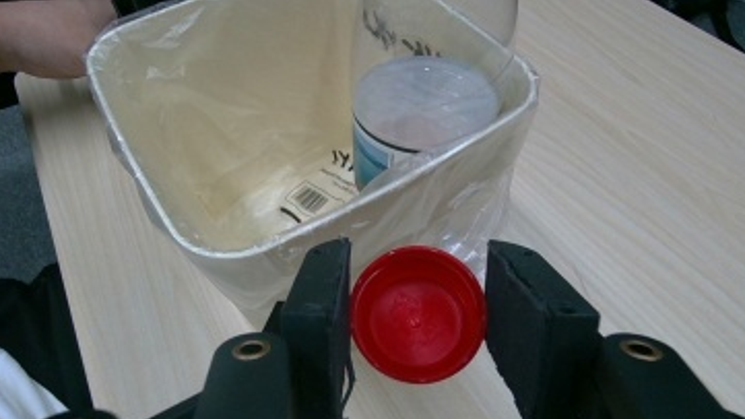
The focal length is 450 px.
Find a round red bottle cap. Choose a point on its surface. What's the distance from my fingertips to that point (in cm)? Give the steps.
Where the fingertips would meet: pixel (414, 271), depth ~ 11.2 cm
Round red bottle cap: pixel (417, 308), depth ~ 9.9 cm
Forward = object depth - fingertip depth = 9.9 - 11.2 = -1.3 cm
Right of the fingertips ~ 0.0 cm
Down from the fingertips ~ 0.7 cm
Distance = sqrt(forward**2 + right**2 + down**2) = sqrt((-1.3)**2 + 0.0**2 + 0.7**2) = 1.5 cm
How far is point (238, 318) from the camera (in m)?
0.28
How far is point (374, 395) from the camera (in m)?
0.26
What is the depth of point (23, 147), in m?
1.25
